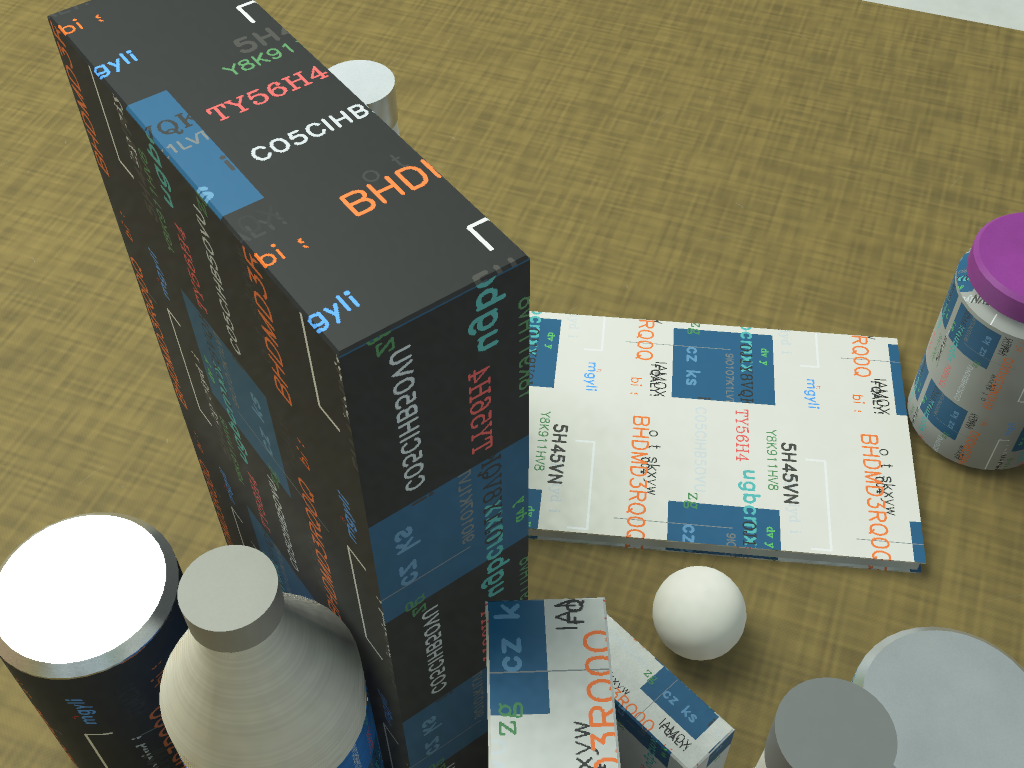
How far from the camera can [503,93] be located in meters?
0.850

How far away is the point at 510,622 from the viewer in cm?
37.3

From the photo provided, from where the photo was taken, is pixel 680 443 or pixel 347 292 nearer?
pixel 347 292

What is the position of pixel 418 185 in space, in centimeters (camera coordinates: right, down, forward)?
(-2.5, -5.2, 32.0)

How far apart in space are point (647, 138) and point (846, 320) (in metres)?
0.198

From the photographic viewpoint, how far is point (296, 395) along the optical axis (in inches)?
13.14

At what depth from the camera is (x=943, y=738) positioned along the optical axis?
50.5cm

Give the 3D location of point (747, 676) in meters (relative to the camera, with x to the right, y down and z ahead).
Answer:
(0.109, 0.136, 0.562)

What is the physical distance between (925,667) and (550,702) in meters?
0.241

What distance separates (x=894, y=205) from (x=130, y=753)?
552 mm

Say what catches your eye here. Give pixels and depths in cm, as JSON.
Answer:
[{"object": "book", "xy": [721, 442], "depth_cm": 63.8}, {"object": "ball", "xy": [699, 613], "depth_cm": 53.8}]

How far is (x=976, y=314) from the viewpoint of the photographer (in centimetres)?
56.8

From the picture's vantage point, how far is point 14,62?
0.878 metres

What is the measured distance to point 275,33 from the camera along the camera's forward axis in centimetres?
36.5

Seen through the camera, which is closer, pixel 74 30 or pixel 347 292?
pixel 347 292

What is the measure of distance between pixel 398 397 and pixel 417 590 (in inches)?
3.65

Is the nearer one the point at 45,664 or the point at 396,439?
the point at 396,439

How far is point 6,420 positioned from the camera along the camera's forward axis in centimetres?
66.3
